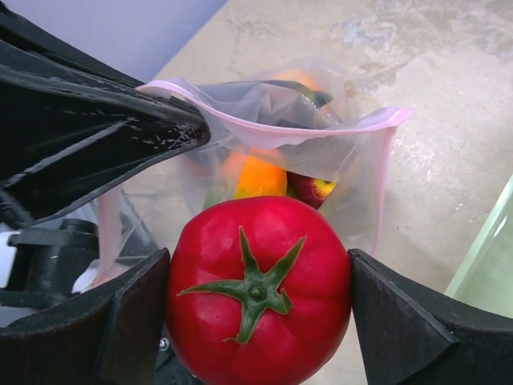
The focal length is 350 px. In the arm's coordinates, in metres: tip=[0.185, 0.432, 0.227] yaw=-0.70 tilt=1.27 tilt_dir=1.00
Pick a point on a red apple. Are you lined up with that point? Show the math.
Red apple: pixel (313, 188)
Going straight down, the gripper lands at: (260, 258)
Offset right in the picture ≈ -0.004 m
Offset up in the picture ≈ 0.087 m
Picture right, in the arm's axes = (cos(yaw), sin(yaw)) = (cos(-0.70), sin(-0.70)) = (0.765, -0.644)
Picture up, in the arm's axes = (-sin(yaw), cos(yaw)) = (0.644, 0.765)
Move = offset right × picture right + offset up × picture up = -0.004 × (0.765, -0.644) + 0.087 × (0.644, 0.765) = (0.053, 0.069) m
New position = tip + move = (0.185, 0.432) + (0.053, 0.069) = (0.238, 0.501) m
Length of the move = √(0.053² + 0.069²) = 0.087 m
Lined up (within 0.02 m)? 0.087 ≥ 0.02, so no
